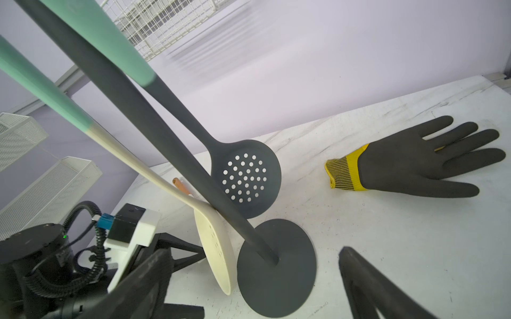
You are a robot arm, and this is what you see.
- tool tip to the dark grey skimmer at column 246, row 177, distance please
(a) 16cm
(b) 8cm
- a
